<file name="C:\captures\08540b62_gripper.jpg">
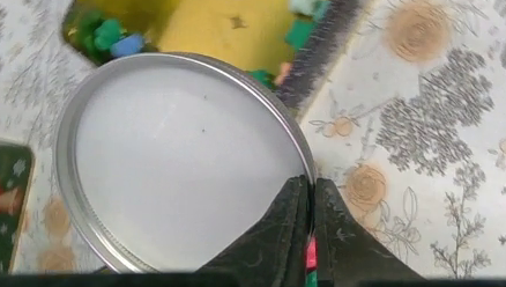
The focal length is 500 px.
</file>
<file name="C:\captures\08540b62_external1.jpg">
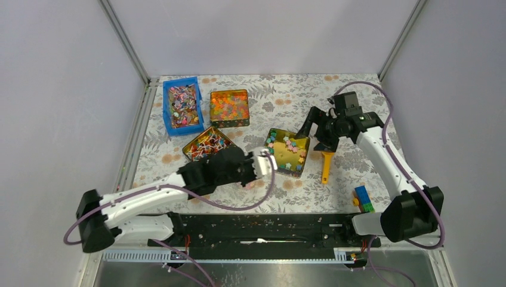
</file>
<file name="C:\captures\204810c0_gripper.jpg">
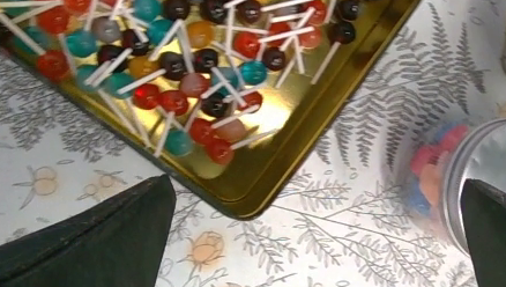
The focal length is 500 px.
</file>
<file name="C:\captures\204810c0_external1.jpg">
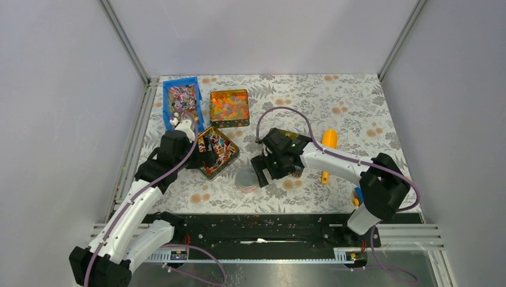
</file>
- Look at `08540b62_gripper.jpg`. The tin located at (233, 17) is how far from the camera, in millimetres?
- Estimated at 361 mm.
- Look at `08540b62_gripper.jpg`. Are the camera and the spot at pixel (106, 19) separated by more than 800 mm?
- no
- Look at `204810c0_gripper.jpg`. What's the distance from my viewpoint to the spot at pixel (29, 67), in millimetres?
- Close to 227 mm.
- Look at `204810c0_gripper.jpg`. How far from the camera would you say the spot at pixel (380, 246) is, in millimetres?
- The camera is 315 mm from the spot at pixel (380, 246).
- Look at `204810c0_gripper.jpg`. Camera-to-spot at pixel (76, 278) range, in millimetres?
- 99 mm or so.
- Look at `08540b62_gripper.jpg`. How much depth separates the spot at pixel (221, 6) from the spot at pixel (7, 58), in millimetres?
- Looks like 92 mm.
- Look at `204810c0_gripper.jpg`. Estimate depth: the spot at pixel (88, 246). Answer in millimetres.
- About 103 mm.
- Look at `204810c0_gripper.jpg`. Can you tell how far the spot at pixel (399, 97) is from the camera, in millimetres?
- Roughly 310 mm from the viewpoint.
